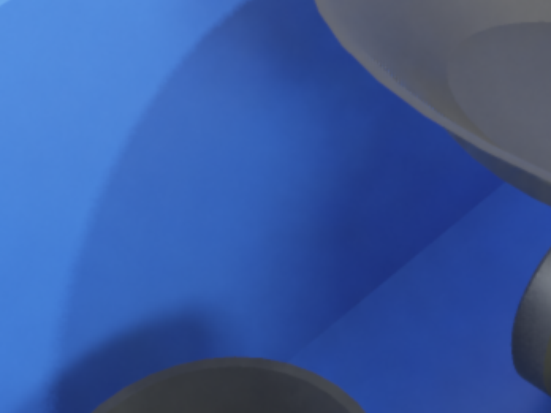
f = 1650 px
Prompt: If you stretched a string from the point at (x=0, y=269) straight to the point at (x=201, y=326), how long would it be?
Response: ~0.080 m

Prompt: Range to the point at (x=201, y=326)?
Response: That's 0.448 m.

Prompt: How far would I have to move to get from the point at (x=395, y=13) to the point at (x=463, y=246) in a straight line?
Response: Roughly 0.175 m in a straight line.

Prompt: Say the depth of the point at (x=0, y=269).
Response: It's roughly 0.383 m from the lens.

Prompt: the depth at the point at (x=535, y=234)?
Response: The point at (x=535, y=234) sits about 0.510 m away.

